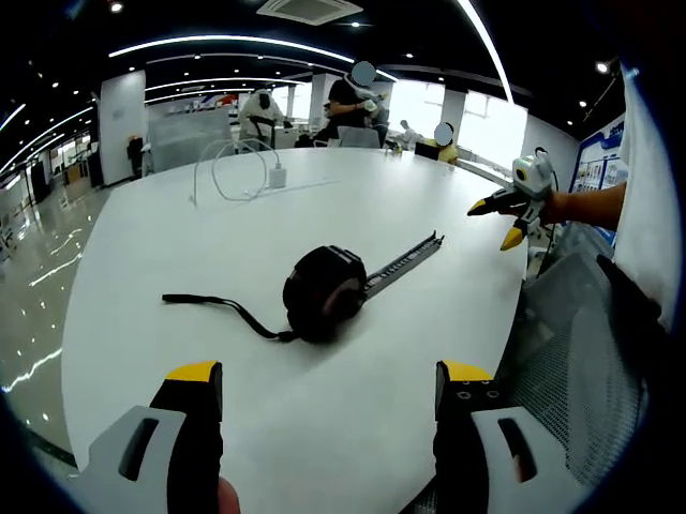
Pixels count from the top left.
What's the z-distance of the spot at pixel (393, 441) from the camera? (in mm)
Estimated at 145 millimeters.
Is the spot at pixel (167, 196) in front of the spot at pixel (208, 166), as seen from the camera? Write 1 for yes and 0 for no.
1
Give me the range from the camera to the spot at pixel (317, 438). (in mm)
Looks like 145 millimeters.
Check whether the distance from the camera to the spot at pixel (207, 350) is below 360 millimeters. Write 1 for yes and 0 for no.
1
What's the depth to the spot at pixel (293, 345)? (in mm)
I'd say 220 millimeters.
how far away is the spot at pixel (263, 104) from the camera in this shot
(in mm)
The spot at pixel (263, 104) sits about 2194 millimeters away.
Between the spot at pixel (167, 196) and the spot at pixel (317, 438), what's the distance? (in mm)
approx 681 millimeters
